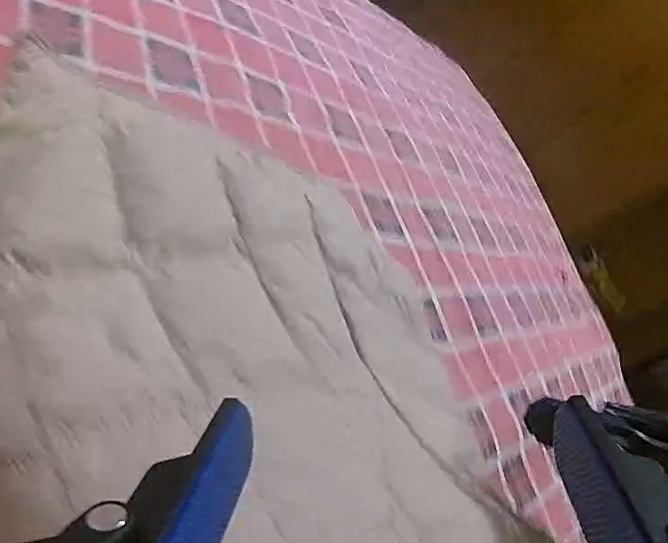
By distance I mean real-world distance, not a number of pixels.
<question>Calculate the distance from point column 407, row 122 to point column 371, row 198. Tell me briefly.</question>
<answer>My estimate is 20.6 centimeters.</answer>
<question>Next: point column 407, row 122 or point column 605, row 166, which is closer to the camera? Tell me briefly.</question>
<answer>Point column 407, row 122 sits closer.</answer>
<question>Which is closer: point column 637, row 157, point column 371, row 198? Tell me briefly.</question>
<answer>Going with point column 371, row 198.</answer>
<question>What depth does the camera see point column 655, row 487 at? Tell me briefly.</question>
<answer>8.0 centimeters, roughly.</answer>
